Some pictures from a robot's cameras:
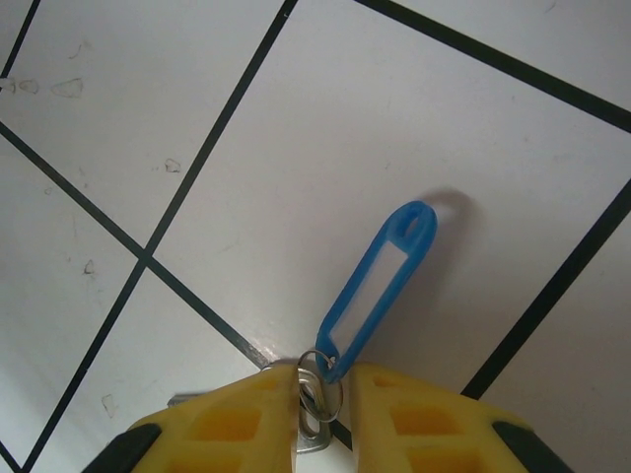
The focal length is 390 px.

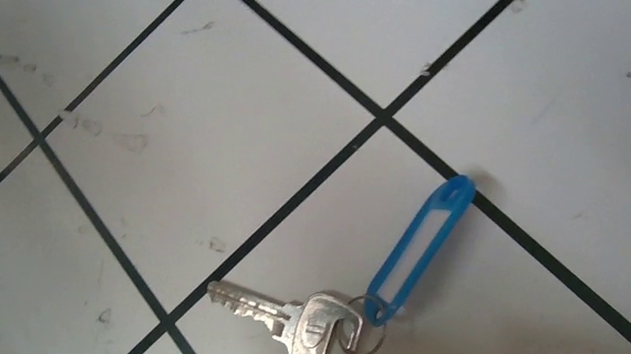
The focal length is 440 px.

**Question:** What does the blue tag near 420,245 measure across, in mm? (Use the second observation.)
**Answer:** 12 millimetres

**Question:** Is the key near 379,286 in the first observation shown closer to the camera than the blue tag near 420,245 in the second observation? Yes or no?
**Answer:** Yes

